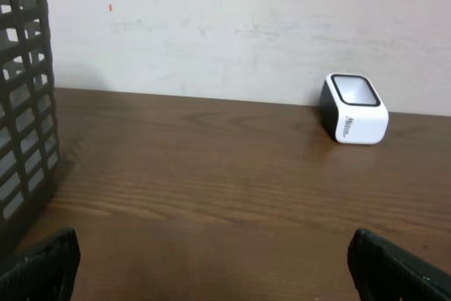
1. After going 0.18 m forward, am I still short of the scanner at (354, 109)?
1. Yes 2. No
1.
2. hmm, the scanner at (354, 109)... left of my hand or right?
1. right 2. left
1.
